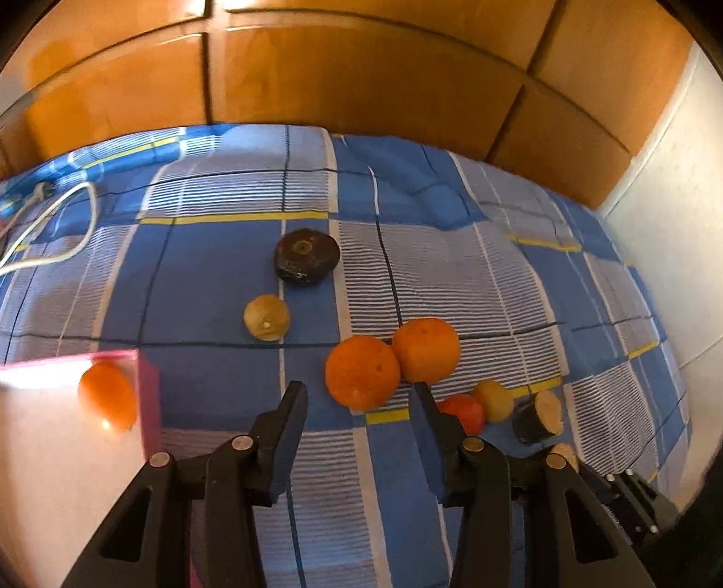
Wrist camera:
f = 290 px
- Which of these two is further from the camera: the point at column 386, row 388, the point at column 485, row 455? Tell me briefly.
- I think the point at column 386, row 388.
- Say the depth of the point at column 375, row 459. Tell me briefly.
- It's 136 mm away.
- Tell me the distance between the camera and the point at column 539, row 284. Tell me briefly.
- 217 mm or so.
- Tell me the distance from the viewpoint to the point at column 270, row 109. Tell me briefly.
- Estimated at 273 mm.
